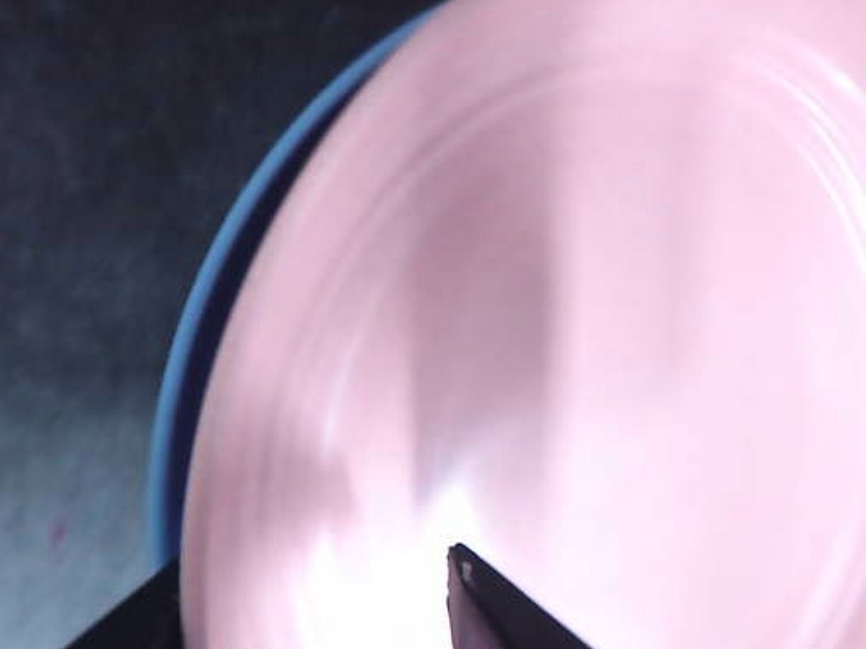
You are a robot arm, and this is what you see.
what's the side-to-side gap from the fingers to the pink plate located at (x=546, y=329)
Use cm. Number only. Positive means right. +4.0
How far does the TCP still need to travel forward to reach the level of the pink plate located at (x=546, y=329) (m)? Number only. 0.035
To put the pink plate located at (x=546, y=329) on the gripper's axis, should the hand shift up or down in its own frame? up
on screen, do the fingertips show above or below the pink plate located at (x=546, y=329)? below
